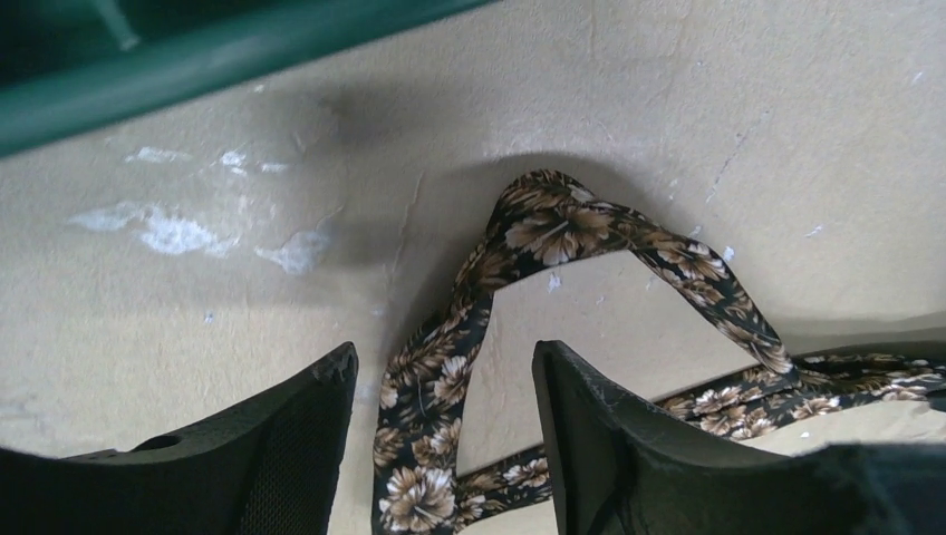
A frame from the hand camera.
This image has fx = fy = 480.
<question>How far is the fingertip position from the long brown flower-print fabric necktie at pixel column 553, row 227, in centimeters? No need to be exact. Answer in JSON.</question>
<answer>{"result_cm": 5}</answer>
